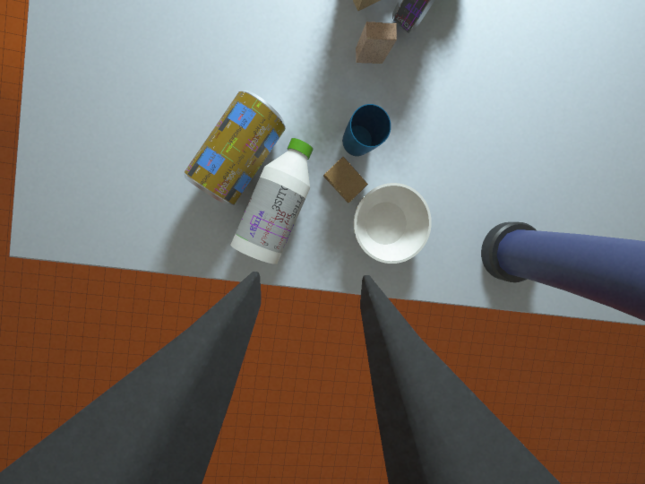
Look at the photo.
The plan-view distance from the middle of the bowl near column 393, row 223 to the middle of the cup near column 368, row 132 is 121 mm.
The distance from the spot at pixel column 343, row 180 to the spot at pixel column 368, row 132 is 78 mm.
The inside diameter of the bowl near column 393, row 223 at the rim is 99 mm.
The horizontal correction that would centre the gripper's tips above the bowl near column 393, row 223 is 133 mm.
